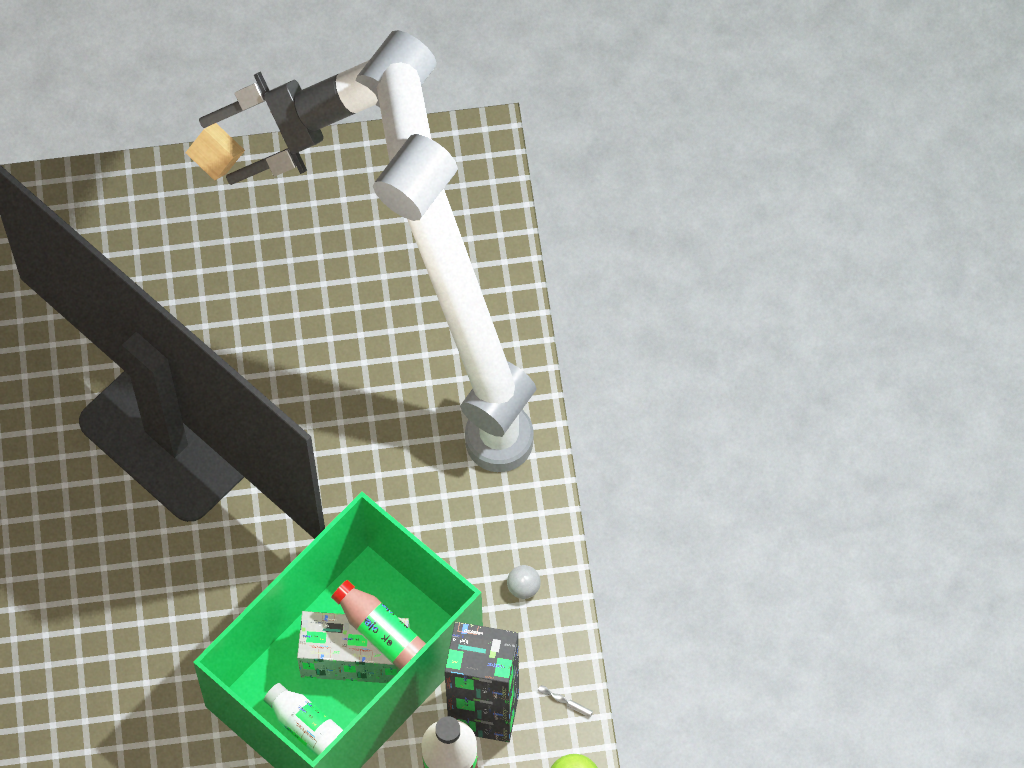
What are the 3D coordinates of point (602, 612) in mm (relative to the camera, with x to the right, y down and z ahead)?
(142, 357, 5314)

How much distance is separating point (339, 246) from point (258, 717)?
2.426 feet

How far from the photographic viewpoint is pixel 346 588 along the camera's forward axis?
4.20m

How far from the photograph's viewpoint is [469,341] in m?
4.13

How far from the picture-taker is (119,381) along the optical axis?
4.45 m

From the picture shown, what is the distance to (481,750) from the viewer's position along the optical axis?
4.25m

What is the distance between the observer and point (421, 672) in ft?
13.70

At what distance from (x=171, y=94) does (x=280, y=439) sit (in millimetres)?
1758

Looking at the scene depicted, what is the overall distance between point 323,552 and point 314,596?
0.11 metres

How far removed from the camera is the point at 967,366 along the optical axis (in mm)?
5482

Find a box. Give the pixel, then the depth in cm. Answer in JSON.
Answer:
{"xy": [340, 651], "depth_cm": 422.2}

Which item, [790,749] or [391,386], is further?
[790,749]

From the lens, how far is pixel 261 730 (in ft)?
13.54

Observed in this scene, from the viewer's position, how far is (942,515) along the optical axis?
17.642ft

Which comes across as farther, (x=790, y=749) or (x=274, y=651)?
(x=790, y=749)

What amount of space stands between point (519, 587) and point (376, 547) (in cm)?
19.2

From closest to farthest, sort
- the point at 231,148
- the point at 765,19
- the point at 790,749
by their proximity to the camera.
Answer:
the point at 231,148
the point at 790,749
the point at 765,19

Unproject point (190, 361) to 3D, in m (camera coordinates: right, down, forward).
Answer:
(-0.388, -0.027, 4.097)
